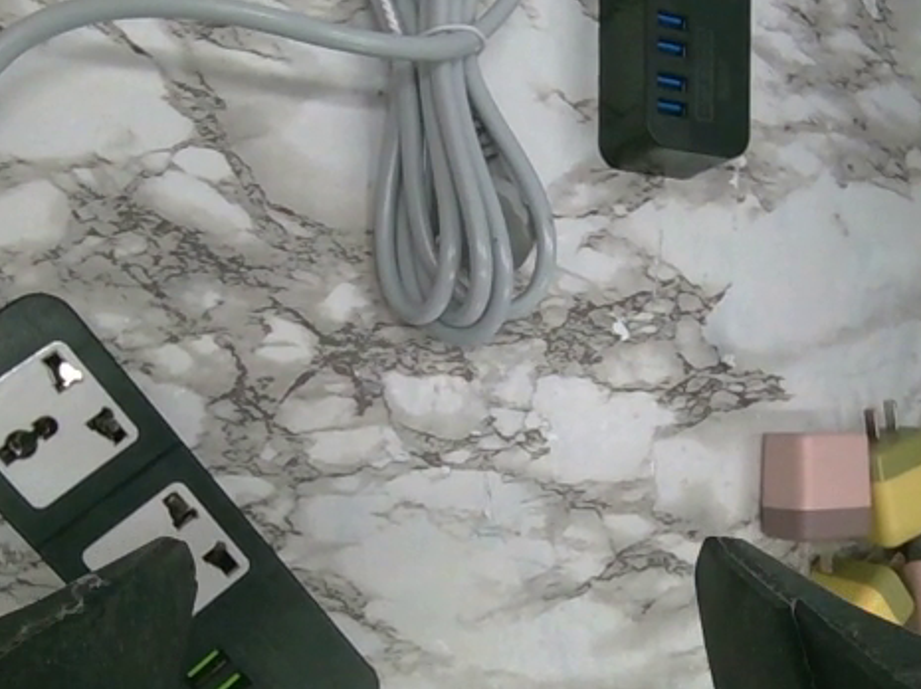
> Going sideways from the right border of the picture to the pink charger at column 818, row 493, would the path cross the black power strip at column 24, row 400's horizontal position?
no
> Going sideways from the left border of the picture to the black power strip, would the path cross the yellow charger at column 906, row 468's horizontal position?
no
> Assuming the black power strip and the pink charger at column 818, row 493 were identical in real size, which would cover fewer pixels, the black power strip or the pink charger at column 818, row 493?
the pink charger
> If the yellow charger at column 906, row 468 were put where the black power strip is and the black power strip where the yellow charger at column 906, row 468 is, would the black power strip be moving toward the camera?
no
